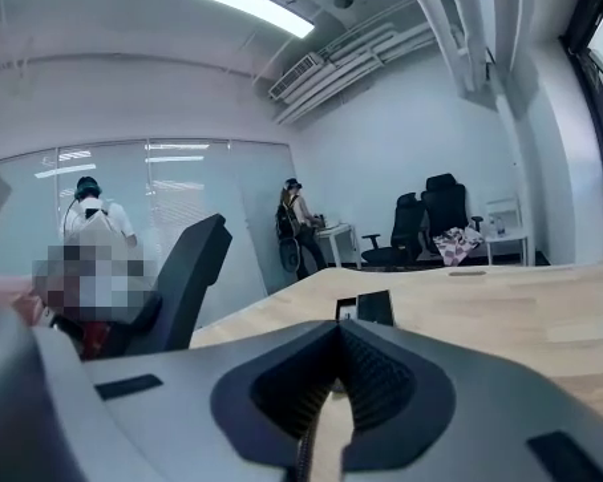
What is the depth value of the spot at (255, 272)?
2.931 metres
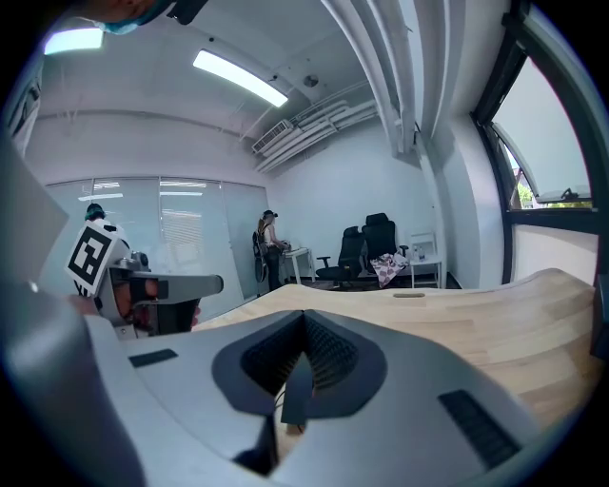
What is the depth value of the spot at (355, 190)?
2.345 metres
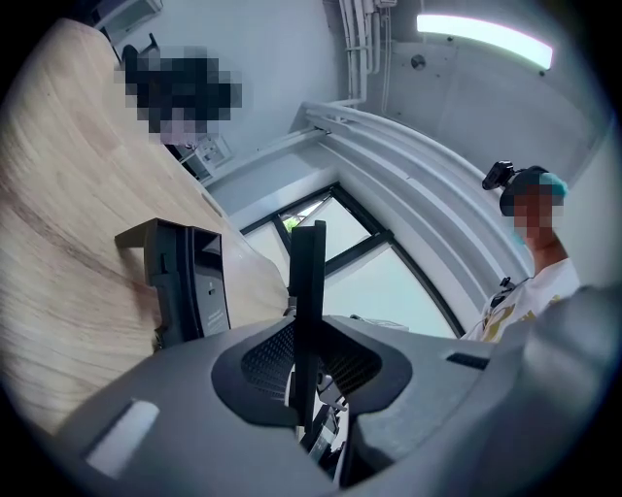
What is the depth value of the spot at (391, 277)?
1.195 metres
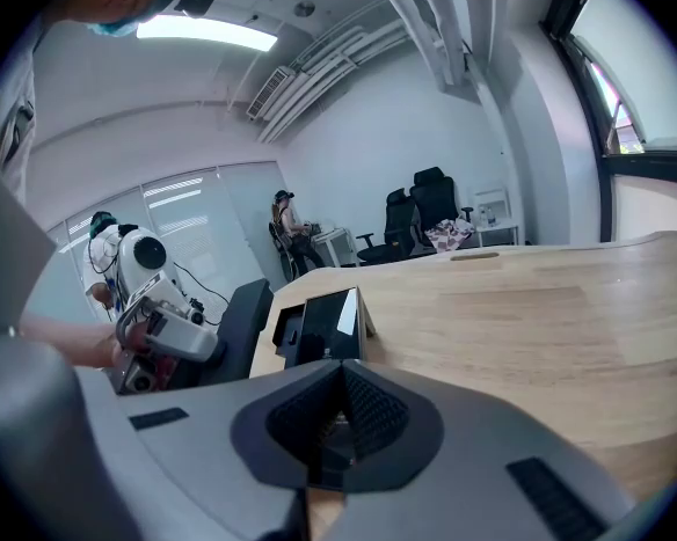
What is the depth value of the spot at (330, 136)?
2.313 metres
